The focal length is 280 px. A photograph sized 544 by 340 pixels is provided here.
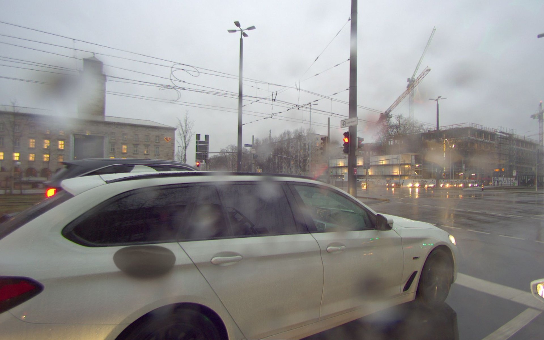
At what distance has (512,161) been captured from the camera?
215ft

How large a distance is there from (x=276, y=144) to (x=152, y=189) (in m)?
21.3

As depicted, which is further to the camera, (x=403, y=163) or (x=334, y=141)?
(x=403, y=163)

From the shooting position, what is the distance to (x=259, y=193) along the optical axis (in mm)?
2542

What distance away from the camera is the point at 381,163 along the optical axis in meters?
79.6

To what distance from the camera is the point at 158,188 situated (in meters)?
1.98

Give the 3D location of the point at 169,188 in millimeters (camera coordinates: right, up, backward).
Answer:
(-756, -117, -2014)

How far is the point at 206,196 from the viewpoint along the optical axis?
2170mm

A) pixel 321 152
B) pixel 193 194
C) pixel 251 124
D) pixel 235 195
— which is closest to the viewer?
pixel 193 194

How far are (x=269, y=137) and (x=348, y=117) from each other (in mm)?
9739

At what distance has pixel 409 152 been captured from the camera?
76.7 metres

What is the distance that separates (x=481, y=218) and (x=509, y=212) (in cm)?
272

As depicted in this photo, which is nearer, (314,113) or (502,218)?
(502,218)

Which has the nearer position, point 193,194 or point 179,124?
point 193,194

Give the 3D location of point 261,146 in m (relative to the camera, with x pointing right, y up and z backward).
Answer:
(-1.06, 2.02, -23.31)

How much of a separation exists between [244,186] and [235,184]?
7 cm

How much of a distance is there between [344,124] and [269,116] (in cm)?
942

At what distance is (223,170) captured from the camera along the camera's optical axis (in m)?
2.70

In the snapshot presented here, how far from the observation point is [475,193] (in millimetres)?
37333

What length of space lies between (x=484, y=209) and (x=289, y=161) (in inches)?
1650

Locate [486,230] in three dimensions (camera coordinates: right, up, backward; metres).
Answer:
(5.61, -1.48, -7.36)

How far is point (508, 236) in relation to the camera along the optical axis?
6.88 metres

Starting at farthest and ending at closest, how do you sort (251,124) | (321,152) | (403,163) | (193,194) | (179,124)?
(403,163) → (251,124) → (179,124) → (321,152) → (193,194)
